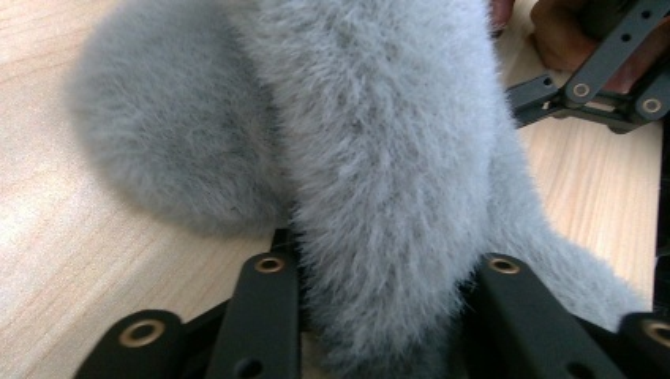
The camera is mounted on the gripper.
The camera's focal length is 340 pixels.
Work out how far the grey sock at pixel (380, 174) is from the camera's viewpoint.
Close to 0.066 m.
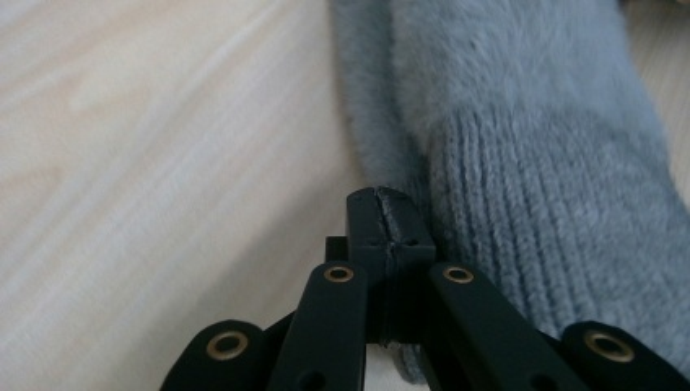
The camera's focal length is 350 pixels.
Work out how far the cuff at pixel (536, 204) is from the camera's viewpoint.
Close to 0.086 m.
